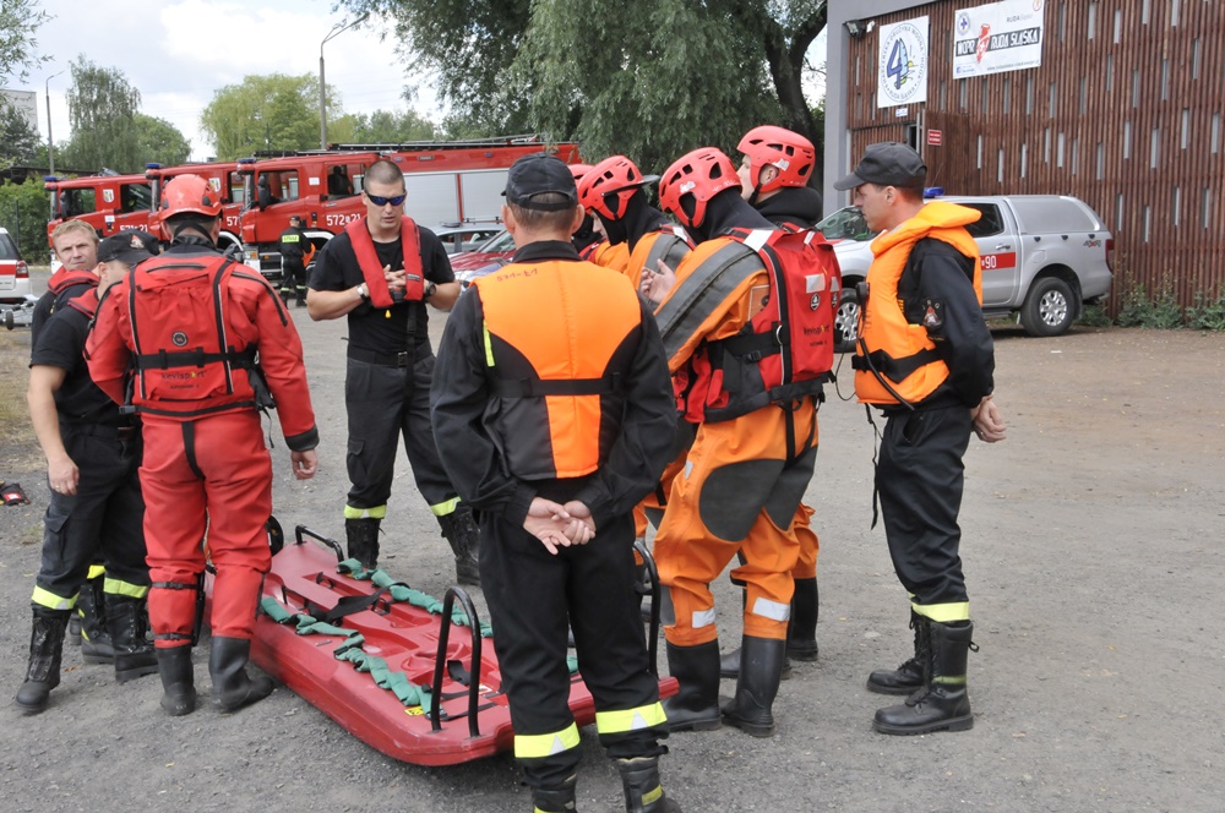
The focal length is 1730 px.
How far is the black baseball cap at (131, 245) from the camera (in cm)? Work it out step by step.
Edge pixels: (97, 249), (159, 249)
Actual size ≈ 21.2 cm
Apparent size = 159 - 97 = 62 px
Distance = focal length · actual size / apparent size = 1730 · 21.2 / 62 = 591.5 cm
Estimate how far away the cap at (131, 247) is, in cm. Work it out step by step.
Edge pixels: (97, 249), (159, 249)
Actual size ≈ 21.2 cm
Apparent size = 159 - 97 = 62 px
Distance = focal length · actual size / apparent size = 1730 · 21.2 / 62 = 591.5 cm
